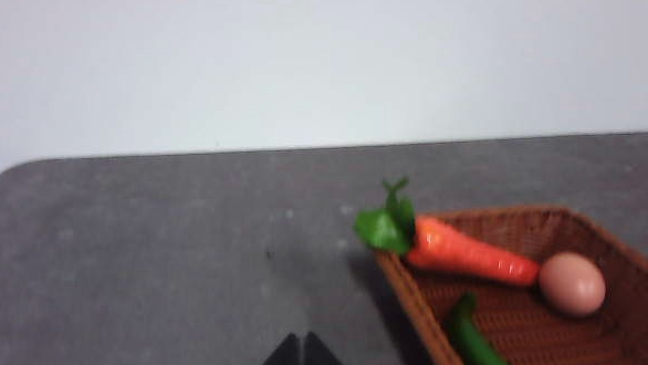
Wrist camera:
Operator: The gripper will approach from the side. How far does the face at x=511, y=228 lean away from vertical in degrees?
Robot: 16°
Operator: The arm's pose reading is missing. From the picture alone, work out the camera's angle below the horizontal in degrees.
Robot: 25°
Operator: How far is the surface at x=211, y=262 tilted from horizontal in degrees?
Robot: 0°
